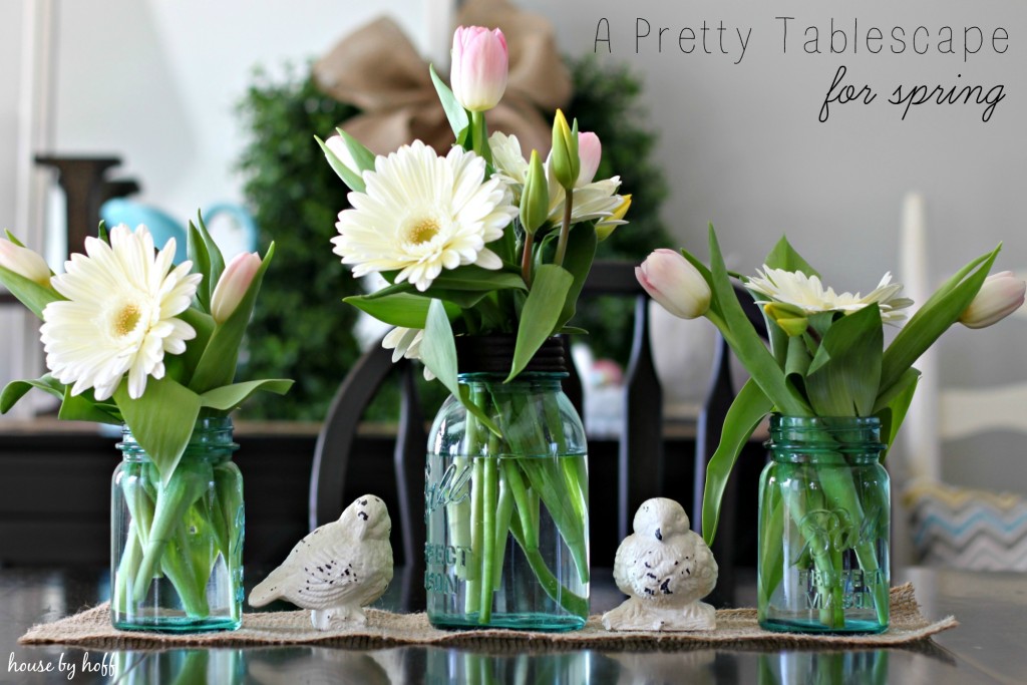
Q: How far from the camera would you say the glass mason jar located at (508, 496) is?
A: It's roughly 97.6 cm from the lens.
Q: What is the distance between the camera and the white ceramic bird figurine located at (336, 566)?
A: 100.1 cm or so.
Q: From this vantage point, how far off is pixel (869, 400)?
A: Close to 98.9 cm.
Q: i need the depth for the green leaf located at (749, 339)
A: That's 99.7 cm.
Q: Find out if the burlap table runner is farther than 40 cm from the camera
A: Yes.
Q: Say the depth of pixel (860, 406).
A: 99.0 cm from the camera.
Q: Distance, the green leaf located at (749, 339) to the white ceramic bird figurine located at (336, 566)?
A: Roughly 28.5 cm in a straight line.
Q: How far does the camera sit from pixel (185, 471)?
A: 97.7 cm, roughly.
